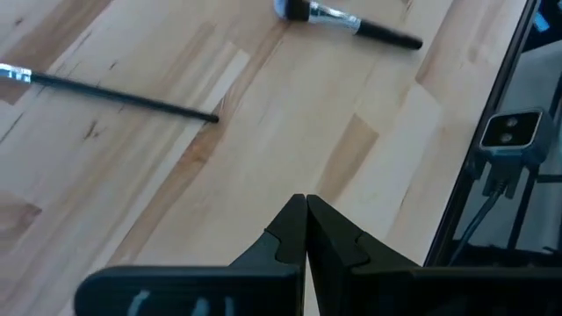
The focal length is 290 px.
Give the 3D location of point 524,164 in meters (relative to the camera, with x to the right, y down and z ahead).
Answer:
(0.214, 0.004, 0.249)

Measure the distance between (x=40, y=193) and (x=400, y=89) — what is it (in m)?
0.276

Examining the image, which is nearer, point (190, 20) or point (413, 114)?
point (190, 20)

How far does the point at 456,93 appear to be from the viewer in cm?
28.7

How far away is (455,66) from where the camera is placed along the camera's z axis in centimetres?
28.9

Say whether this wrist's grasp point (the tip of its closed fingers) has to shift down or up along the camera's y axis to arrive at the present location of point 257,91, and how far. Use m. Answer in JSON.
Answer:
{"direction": "up", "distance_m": 0.069}

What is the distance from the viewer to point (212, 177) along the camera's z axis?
192mm

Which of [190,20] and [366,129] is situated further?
[366,129]

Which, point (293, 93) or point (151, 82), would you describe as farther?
point (293, 93)

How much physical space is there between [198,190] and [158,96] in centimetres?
6.6

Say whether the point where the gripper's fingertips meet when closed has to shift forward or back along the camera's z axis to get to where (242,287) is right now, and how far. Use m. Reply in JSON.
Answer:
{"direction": "back", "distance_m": 0.075}

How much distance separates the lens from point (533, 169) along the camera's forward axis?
0.253m

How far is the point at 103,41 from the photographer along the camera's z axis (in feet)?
0.562

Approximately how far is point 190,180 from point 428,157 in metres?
0.215

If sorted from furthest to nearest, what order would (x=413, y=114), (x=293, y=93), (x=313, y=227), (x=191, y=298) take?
(x=413, y=114), (x=293, y=93), (x=313, y=227), (x=191, y=298)

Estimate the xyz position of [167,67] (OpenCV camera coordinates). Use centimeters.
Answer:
(-7.5, -6.1, 18.5)

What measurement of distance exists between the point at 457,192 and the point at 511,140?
0.218ft

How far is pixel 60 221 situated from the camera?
159 millimetres

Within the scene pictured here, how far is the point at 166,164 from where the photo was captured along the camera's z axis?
0.595ft

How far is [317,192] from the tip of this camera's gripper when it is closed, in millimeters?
113

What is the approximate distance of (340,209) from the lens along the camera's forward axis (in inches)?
9.00

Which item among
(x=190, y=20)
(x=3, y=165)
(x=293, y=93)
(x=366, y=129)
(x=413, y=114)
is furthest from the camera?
(x=413, y=114)

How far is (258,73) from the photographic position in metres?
0.208

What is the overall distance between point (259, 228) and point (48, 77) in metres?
0.156

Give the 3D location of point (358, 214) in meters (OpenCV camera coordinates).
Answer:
(0.063, 0.045, 0.235)

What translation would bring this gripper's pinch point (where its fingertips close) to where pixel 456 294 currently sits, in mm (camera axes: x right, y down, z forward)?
(12, -2, -74)

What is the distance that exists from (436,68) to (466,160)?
3.85 inches
